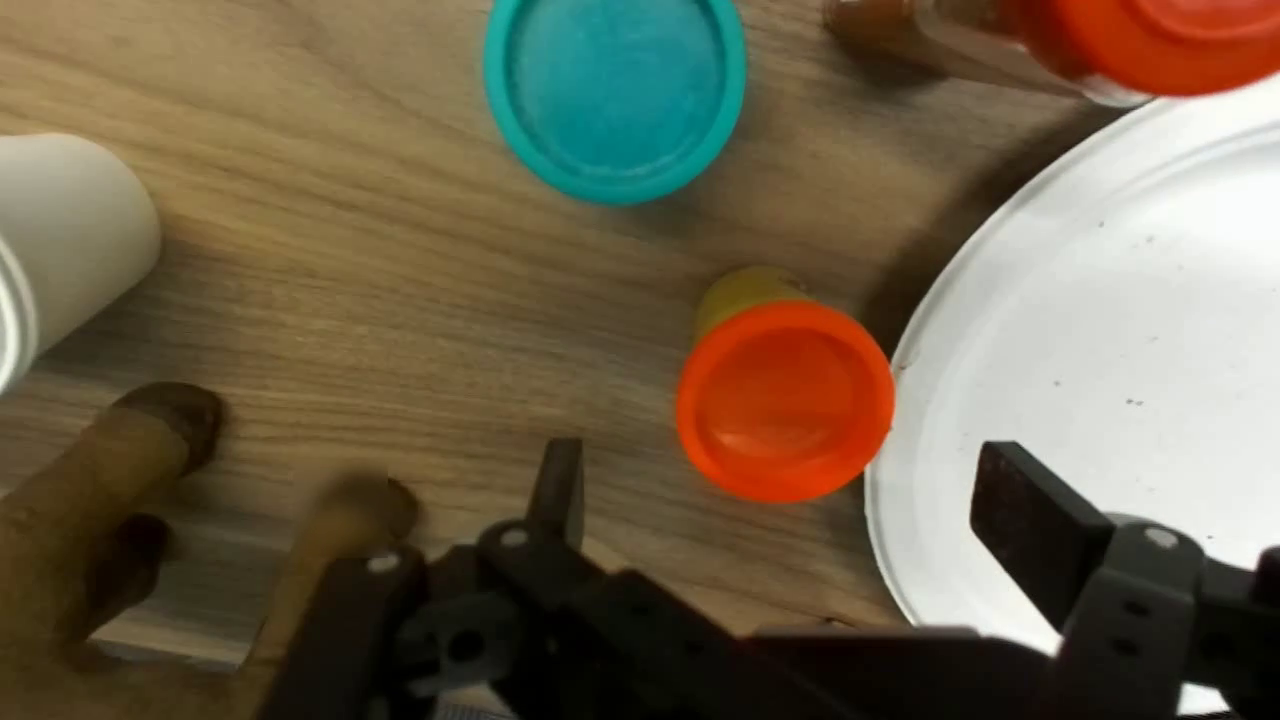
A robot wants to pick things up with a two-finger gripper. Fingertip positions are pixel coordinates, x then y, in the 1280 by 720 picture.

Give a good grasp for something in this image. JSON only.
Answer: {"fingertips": [[640, 398], [908, 314]]}

